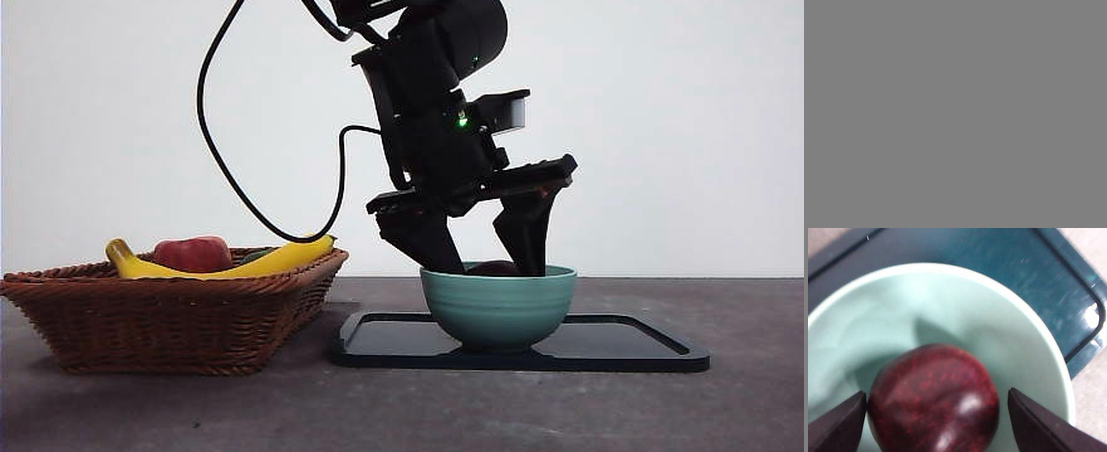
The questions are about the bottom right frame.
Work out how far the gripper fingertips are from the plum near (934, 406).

2.9 cm

